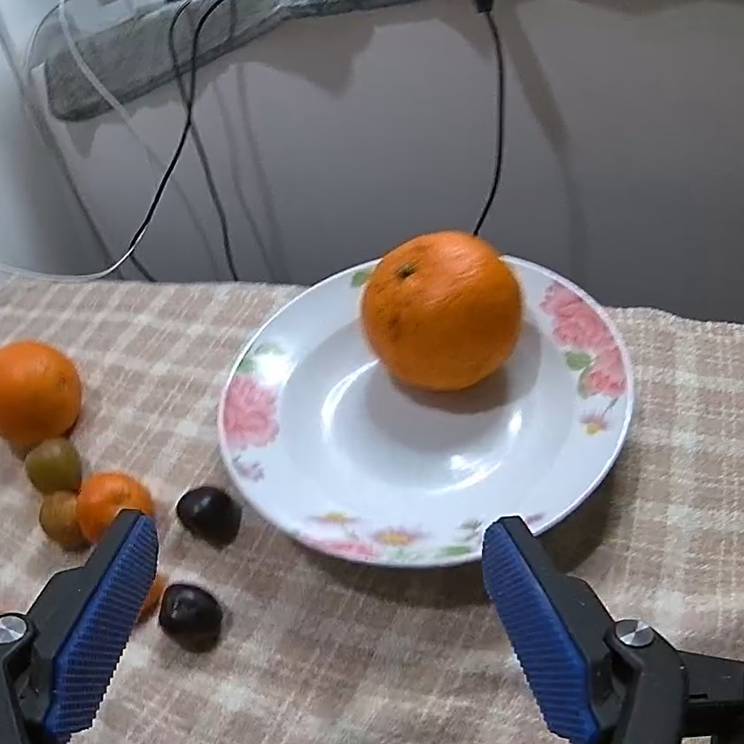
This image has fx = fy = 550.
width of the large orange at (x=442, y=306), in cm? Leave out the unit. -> 6.7
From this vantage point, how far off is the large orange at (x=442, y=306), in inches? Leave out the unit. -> 8.3
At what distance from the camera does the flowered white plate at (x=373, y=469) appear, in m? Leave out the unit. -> 0.229
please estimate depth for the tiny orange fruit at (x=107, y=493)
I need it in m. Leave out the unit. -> 0.222
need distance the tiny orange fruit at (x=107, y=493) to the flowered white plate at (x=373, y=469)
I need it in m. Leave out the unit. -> 0.116
